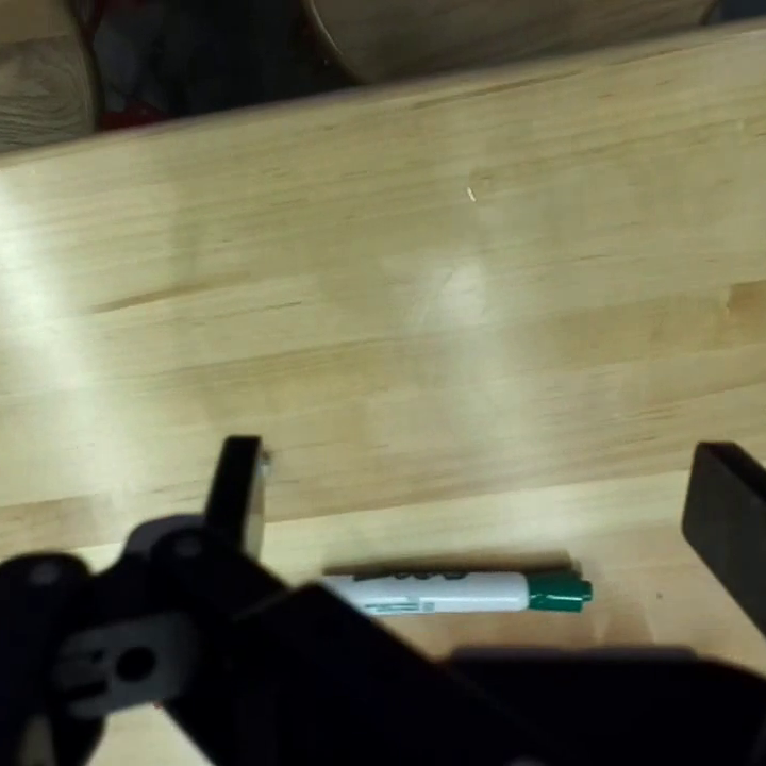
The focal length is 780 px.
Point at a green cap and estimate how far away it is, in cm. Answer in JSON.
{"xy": [558, 588], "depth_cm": 33.8}
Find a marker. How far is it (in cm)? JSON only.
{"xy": [411, 592], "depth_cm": 34.2}
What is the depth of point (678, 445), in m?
0.334
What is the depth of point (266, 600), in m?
0.097
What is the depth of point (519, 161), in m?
0.301
